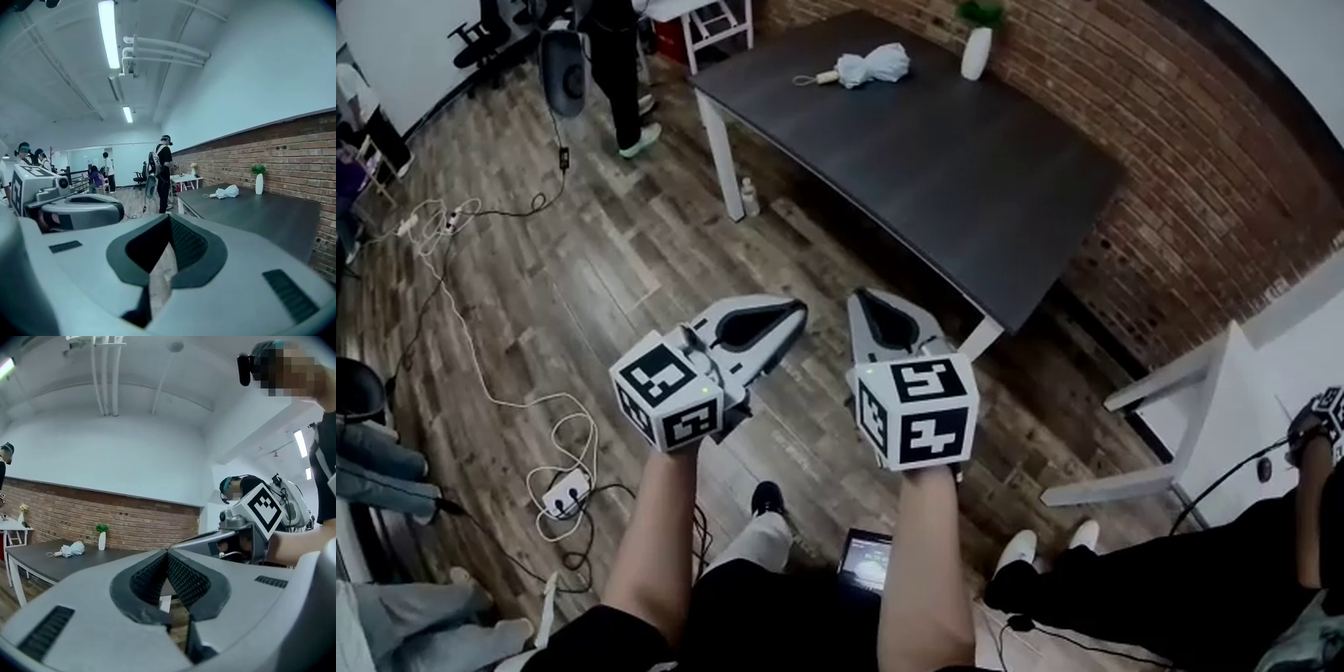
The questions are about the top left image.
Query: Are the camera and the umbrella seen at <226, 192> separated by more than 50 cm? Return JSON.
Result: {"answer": true}
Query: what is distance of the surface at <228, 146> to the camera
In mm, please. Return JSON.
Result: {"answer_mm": 1296}
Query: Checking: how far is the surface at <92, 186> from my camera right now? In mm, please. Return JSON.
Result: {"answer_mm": 3019}
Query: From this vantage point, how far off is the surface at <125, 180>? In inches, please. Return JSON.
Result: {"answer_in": 180.6}
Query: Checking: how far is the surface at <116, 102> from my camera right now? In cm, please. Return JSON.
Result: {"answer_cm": 299.7}
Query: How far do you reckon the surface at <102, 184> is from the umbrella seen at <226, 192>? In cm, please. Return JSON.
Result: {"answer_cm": 380.1}
